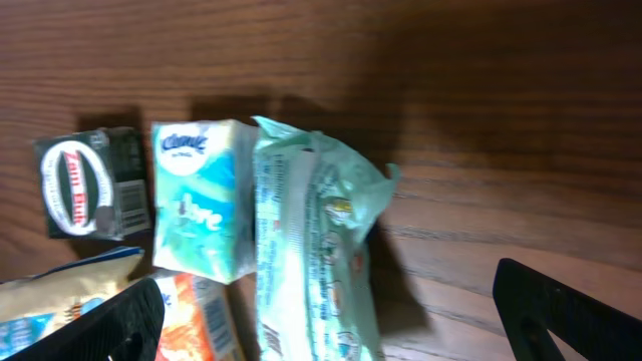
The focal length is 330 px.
Q: Forward gap along the tool axis between gripper tips and the teal packet located at (324, 191)?
1) 0.067 m
2) 0.275 m
3) 0.135 m
4) 0.033 m
A: 4
Q: pointing at the teal packet located at (324, 191): required horizontal and vertical move
I need it in metres.
A: right: 0.002 m; up: 0.019 m
